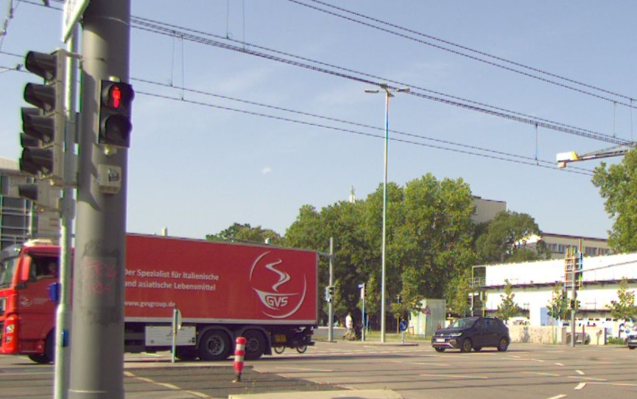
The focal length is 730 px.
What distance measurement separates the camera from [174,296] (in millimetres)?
22604

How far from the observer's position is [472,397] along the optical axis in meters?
10.6

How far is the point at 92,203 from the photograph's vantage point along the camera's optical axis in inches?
263

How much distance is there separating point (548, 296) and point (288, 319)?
5320 centimetres

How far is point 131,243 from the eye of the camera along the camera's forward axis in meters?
22.0

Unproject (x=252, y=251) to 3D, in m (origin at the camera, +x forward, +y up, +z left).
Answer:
(24.32, -1.70, 2.13)

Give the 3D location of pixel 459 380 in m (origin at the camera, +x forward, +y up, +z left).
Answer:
(13.51, -3.34, -2.70)

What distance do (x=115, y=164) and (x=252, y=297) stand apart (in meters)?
17.6

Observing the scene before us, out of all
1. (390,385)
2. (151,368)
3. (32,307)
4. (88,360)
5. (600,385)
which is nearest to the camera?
(88,360)

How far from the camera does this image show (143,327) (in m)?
21.9

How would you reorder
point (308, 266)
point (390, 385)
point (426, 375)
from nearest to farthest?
point (390, 385) < point (426, 375) < point (308, 266)

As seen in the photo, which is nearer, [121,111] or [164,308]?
[121,111]

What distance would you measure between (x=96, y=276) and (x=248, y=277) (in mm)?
17538

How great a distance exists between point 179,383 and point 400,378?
4.12m

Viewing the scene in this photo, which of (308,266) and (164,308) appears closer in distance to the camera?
(164,308)

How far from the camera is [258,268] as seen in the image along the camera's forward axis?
79.9ft

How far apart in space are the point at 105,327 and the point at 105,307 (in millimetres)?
175

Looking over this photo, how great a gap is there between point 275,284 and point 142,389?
1318 cm

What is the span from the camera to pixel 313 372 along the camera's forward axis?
15.0 metres

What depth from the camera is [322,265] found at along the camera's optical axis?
25.8m

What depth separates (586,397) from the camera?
10724 millimetres

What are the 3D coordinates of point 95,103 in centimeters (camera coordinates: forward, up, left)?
(672, 77, 192)

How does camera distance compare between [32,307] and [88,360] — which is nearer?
[88,360]
